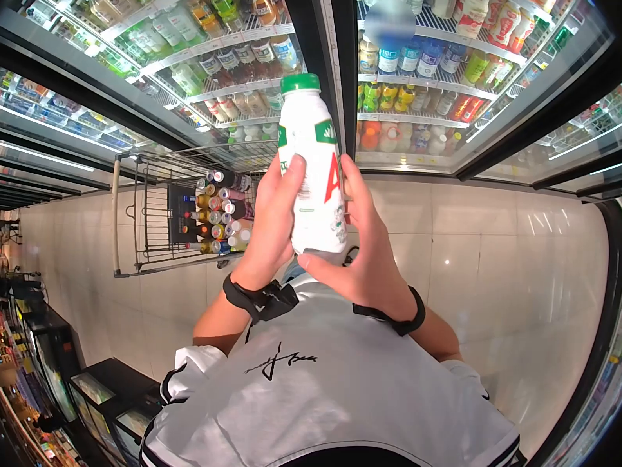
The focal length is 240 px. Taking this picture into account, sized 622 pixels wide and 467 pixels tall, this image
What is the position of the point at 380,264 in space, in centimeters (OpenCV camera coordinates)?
(7.0, 3.2, 23.6)

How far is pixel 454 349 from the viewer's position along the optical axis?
1.062 feet

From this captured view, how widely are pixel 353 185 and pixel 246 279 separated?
16.6cm

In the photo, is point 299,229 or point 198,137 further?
point 198,137

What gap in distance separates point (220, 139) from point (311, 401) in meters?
1.26

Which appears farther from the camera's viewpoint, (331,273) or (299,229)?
(299,229)

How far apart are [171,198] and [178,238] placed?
175 millimetres

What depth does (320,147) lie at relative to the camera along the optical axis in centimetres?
21.8

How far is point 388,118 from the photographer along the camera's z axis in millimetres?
924

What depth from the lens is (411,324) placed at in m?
0.27

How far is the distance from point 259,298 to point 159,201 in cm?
79.2

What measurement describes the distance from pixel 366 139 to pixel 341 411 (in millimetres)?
1081

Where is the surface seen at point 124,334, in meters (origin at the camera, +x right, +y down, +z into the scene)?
(-1.828, 1.025, 1.693)

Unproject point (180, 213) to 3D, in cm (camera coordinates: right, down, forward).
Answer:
(-55.9, -8.2, 92.2)

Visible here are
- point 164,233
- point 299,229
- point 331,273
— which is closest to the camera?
point 331,273

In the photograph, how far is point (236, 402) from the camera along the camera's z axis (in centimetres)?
18.7

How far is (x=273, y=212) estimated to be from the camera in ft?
0.77

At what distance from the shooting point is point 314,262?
9.17 inches

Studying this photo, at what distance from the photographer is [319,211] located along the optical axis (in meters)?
0.24

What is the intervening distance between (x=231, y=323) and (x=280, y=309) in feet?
0.27

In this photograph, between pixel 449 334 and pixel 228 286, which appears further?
pixel 449 334

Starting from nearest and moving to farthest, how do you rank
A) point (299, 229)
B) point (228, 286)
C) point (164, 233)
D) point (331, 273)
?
point (331, 273), point (299, 229), point (228, 286), point (164, 233)

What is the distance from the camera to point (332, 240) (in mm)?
255
